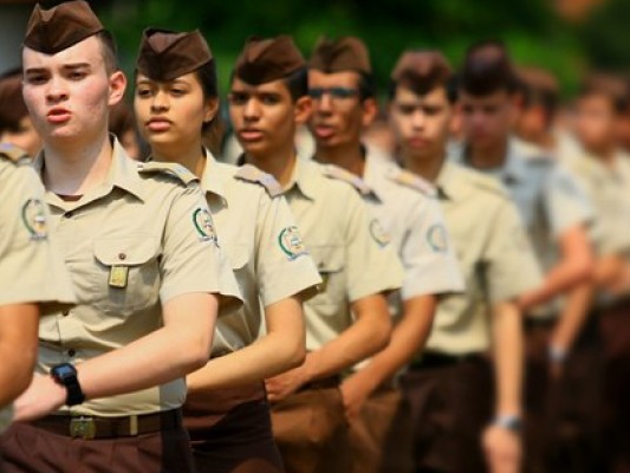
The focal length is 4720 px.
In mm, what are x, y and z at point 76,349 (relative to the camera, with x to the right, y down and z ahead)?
(-602, 285, 11896)

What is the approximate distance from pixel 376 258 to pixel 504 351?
11.0 ft

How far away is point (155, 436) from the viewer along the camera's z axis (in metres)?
12.1

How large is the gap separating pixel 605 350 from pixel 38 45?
13.4 meters

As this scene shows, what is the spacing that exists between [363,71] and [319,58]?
17 centimetres

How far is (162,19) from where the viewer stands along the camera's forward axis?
132 ft

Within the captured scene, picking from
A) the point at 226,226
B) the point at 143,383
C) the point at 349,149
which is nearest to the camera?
the point at 143,383

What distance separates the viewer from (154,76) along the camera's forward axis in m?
13.8

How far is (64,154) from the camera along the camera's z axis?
12.0 meters

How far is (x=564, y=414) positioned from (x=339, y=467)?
24.5 feet

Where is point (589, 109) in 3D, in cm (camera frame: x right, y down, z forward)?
(162, -75, 2781)

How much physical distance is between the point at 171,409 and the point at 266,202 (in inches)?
70.0

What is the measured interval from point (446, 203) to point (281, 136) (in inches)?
140

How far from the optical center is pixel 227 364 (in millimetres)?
13092

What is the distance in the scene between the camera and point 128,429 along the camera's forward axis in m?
12.0

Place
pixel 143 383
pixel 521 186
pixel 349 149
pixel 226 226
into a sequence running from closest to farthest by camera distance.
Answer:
pixel 143 383
pixel 226 226
pixel 349 149
pixel 521 186

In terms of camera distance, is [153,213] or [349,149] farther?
[349,149]

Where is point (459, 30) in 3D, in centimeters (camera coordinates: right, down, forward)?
(141, -202, 4618)

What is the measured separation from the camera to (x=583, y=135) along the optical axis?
90.9 ft

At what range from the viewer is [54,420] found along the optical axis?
1202 cm

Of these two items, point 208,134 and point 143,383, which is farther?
point 208,134

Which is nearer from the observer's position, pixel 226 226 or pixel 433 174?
pixel 226 226

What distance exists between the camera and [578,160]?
26.5m
